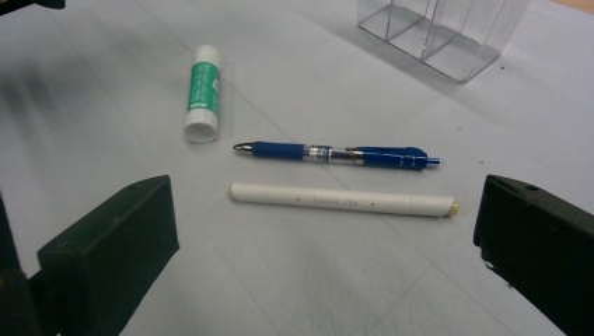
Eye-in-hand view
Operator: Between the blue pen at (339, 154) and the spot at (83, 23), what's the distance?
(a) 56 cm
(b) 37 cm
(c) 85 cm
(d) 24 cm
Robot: b
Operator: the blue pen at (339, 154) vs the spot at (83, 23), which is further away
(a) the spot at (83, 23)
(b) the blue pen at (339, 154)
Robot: a
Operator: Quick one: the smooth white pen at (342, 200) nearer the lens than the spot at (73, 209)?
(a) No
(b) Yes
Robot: b
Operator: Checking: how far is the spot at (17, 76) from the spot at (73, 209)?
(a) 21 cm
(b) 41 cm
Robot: a
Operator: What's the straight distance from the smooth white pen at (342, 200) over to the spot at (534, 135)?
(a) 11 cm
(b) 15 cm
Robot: b
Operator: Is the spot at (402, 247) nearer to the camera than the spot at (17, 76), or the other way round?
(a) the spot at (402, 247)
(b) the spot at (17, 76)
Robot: a
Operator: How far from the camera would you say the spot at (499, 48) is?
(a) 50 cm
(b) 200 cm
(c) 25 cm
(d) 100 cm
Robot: c
